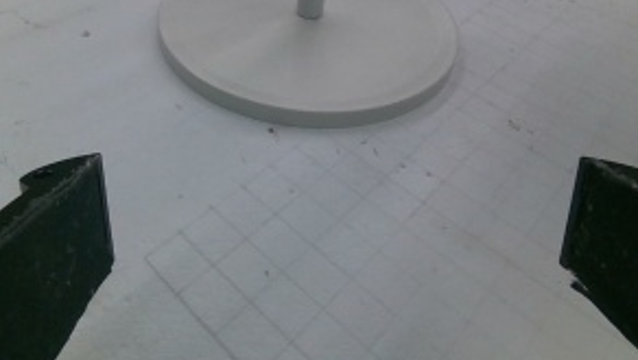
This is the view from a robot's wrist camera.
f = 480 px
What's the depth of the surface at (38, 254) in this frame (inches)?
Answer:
about 2.7 inches
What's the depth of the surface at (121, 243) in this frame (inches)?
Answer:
about 8.3 inches
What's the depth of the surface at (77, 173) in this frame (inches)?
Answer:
about 3.1 inches
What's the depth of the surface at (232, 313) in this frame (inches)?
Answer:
about 7.8 inches
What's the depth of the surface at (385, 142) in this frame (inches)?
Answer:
about 10.7 inches
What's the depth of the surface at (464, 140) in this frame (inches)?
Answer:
about 11.0 inches
